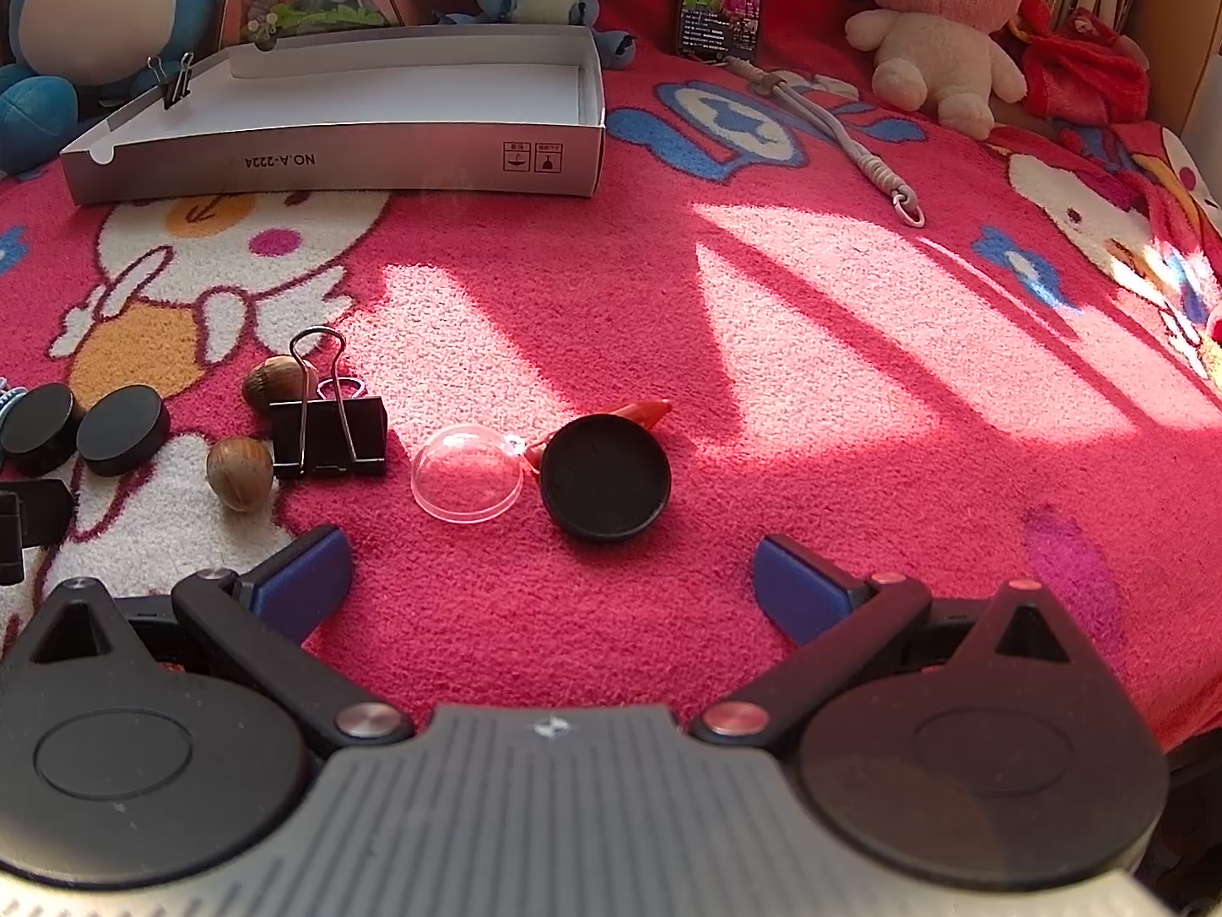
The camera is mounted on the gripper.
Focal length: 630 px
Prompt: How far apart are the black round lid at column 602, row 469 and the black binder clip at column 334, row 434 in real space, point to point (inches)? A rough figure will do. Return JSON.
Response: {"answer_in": 3}

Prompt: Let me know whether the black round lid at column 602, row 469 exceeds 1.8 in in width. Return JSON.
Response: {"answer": false}

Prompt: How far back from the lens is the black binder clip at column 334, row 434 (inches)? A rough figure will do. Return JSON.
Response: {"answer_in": 7}

